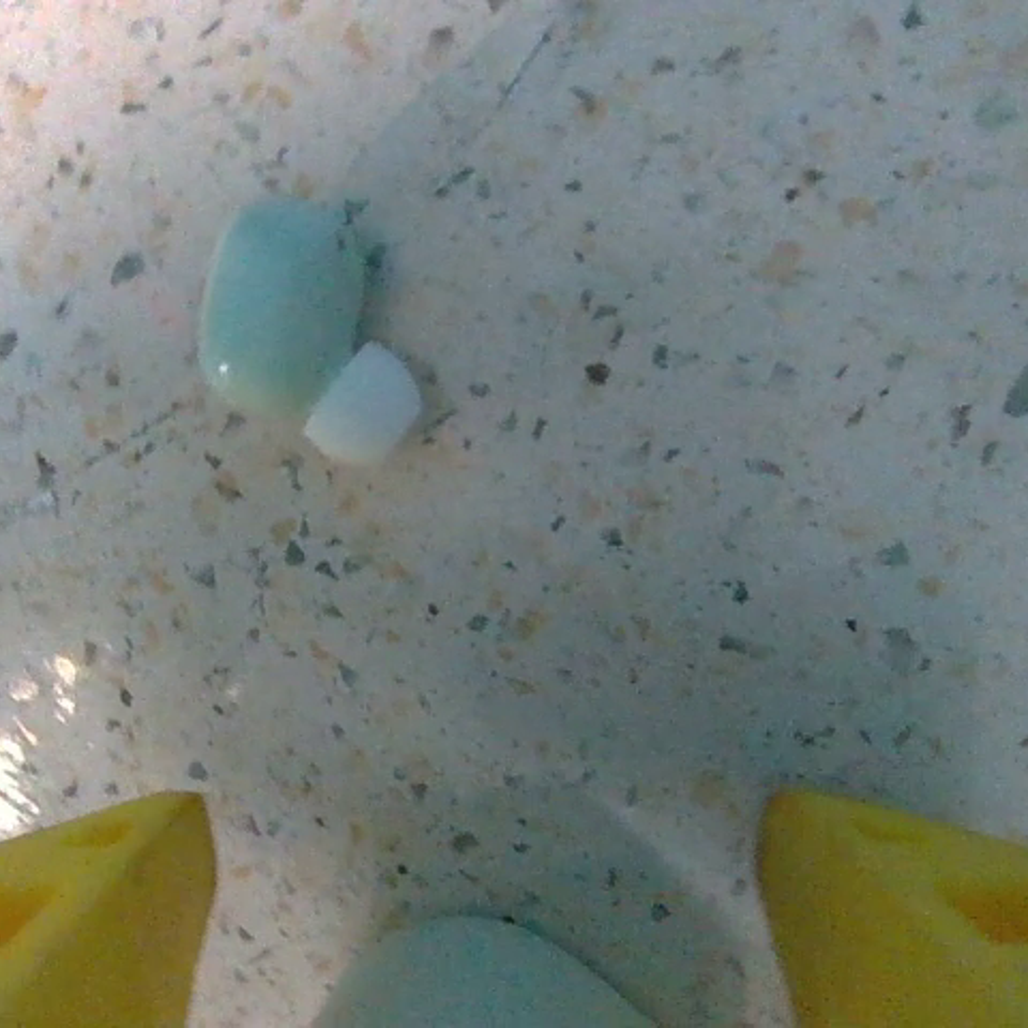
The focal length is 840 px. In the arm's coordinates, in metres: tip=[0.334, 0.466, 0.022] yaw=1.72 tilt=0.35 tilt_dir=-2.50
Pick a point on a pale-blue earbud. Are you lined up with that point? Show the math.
Pale-blue earbud: pixel (283, 307)
Spot straight below the gripper: (495, 807)
Offset right in the picture ≈ -0.017 m
Offset up in the picture ≈ 0.057 m
Picture right, in the arm's axes = (cos(yaw), sin(yaw)) = (cos(1.72), sin(1.72)) = (-0.149, 0.989)
Picture up, in the arm's axes = (-sin(yaw), cos(yaw)) = (-0.989, -0.149)
Move = offset right * picture right + offset up * picture up = -0.017 * (-0.149, 0.989) + 0.057 * (-0.989, -0.149) = (-0.054, -0.025) m
Goal = tip + move = (0.334, 0.466) + (-0.054, -0.025) = (0.280, 0.441) m
Length of the move = sqrt((-0.054)^2 + (-0.025)^2) = 0.060 m
Lined up (within 0.02 m)? 0.060 >= 0.02, so no
